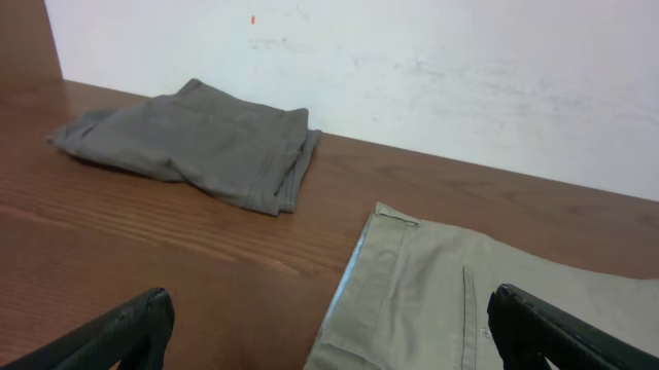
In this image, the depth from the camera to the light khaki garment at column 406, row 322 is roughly 292 mm.
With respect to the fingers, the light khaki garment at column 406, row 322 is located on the right.
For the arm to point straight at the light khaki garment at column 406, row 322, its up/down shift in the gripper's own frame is 164 mm down.
